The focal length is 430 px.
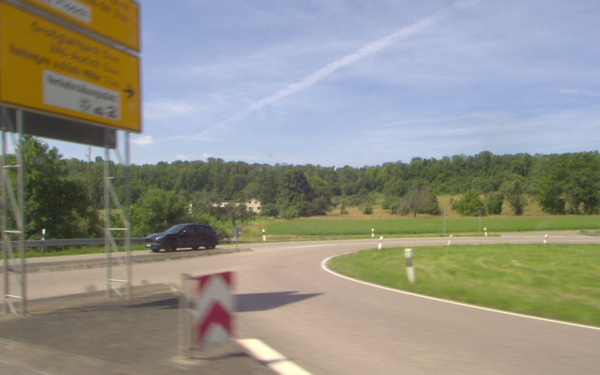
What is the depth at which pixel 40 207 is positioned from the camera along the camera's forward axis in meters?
27.5

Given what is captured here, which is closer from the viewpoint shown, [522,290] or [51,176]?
[522,290]

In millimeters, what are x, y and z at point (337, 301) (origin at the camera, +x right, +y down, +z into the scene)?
(823, 2378, 9180)

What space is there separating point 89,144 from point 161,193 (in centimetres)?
3952

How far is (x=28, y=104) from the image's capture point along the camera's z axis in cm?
682

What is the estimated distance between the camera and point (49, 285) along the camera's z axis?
448 inches

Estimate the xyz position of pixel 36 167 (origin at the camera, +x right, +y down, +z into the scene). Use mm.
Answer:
(-17267, -1228, 28733)

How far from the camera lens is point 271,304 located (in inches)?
342

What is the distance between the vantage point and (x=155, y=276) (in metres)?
13.4

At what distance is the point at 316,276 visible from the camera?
1415 centimetres

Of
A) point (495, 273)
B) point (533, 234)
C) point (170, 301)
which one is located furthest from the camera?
point (533, 234)

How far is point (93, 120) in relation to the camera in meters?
7.86

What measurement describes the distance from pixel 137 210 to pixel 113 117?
42720 millimetres

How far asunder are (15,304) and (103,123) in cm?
345

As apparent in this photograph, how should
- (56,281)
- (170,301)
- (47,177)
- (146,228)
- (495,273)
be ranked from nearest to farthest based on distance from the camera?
1. (170,301)
2. (56,281)
3. (495,273)
4. (47,177)
5. (146,228)

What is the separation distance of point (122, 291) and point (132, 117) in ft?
12.0

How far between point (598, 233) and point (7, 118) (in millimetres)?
59676

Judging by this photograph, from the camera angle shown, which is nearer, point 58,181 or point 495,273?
point 495,273

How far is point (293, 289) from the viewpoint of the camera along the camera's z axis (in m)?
11.1

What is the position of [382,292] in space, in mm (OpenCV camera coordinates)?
(2079, 2540, 10655)

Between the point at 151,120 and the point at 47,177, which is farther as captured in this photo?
the point at 47,177

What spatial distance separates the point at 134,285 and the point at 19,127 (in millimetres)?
4686

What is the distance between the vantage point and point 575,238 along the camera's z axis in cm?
4678
